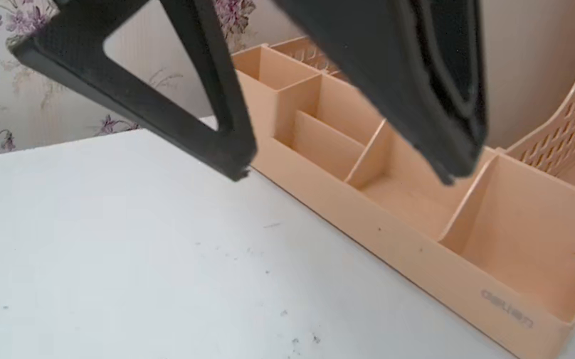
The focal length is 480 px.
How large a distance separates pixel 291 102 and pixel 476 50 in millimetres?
354

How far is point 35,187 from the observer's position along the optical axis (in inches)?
16.54

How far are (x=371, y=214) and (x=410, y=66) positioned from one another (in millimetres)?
336

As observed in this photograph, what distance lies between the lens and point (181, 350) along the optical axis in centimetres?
32.5

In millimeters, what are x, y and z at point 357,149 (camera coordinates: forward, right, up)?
(431, 55, 26)

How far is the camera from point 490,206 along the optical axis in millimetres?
411

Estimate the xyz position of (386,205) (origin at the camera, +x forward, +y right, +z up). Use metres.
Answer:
(0.439, 0.078, -0.018)

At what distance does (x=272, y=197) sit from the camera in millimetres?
468

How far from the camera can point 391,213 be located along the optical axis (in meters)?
0.398

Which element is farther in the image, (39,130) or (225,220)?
(39,130)

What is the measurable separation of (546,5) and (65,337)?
0.454m

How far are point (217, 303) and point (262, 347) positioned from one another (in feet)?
0.143

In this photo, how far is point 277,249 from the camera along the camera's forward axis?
0.416m

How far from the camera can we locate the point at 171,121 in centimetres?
13.8

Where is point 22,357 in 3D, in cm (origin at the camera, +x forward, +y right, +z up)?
(29.6, -17.3, -10.9)

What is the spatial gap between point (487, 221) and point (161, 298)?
0.255 metres

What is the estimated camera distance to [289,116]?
0.461 meters

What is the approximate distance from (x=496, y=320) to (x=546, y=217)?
0.076 metres

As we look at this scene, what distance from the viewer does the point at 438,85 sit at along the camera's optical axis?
0.093 meters
